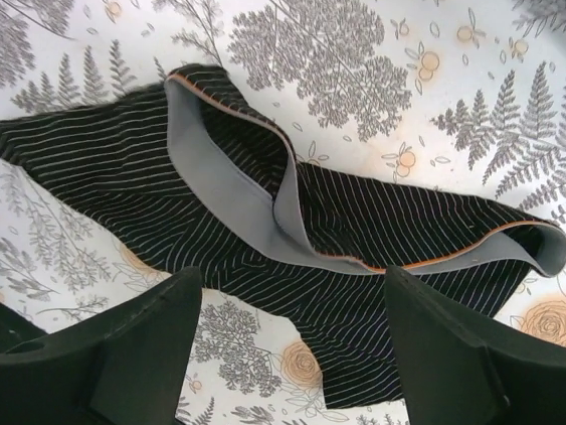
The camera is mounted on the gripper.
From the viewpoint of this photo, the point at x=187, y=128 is 9.4 in away.
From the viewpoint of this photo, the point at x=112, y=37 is 10.4 in away.
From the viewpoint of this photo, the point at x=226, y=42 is 10.0 in away.
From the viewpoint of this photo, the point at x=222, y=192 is 9.4 in away.
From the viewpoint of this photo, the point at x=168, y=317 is 4.4 in away.
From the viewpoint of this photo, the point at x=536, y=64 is 9.1 in away.
